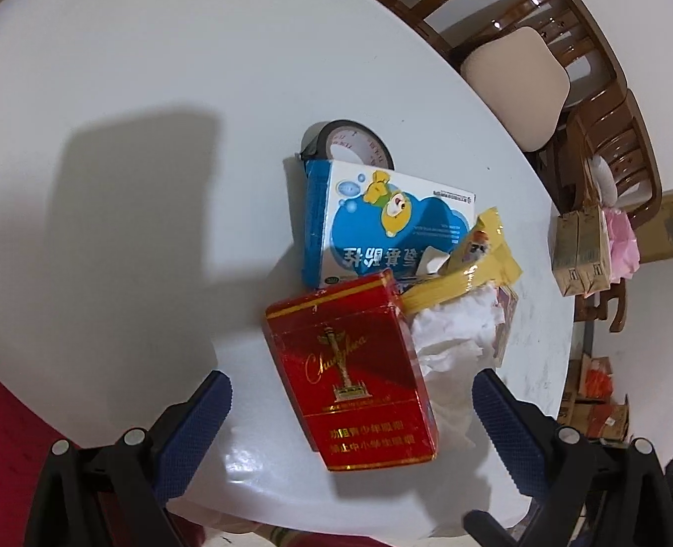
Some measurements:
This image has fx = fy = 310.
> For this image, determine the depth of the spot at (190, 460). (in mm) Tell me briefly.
Maybe 72 millimeters.
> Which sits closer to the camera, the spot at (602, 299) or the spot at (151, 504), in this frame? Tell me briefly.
The spot at (151, 504) is the nearer one.
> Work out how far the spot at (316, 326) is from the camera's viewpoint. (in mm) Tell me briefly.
Roughly 124 millimeters.
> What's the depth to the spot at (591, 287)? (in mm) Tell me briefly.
Somewhere near 303 millimeters.
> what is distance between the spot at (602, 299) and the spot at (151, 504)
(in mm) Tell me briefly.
About 1540 millimeters, straight-line.
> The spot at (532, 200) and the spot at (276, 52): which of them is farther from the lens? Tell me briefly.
The spot at (532, 200), it's more distant.
